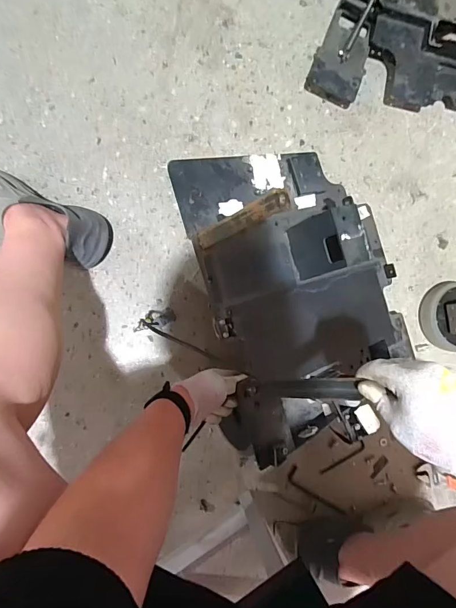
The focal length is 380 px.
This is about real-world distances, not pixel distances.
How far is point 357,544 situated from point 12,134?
969 mm

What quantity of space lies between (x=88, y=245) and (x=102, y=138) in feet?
0.786

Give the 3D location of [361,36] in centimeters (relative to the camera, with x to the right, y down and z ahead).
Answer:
(28.5, -57.0, 79.5)

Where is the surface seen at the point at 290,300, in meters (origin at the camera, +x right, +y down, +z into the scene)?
(0.106, -0.007, 0.644)

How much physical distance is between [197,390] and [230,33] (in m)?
0.743

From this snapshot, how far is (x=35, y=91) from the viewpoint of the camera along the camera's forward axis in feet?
2.404

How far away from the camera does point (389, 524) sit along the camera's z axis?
704 mm

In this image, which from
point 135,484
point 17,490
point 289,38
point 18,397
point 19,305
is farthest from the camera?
point 289,38

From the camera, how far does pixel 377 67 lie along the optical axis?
83.6 cm

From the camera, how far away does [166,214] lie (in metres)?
0.752

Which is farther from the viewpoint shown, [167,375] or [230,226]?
[167,375]

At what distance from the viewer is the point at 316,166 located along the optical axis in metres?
0.760

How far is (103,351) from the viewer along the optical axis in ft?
2.362

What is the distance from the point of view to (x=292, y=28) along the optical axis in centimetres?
81.1

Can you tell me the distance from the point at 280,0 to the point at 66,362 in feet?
2.882

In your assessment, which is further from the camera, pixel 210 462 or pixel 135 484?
pixel 210 462

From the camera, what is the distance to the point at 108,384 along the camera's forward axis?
28.15 inches

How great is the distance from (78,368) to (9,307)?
11.68 inches

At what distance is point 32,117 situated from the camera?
0.733 meters

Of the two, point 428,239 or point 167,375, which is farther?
point 428,239

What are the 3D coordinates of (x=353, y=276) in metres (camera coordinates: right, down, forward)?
(0.247, -0.055, 0.745)

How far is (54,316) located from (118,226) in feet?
0.980

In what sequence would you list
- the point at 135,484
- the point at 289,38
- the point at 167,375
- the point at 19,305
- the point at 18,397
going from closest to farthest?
the point at 135,484 → the point at 18,397 → the point at 19,305 → the point at 167,375 → the point at 289,38
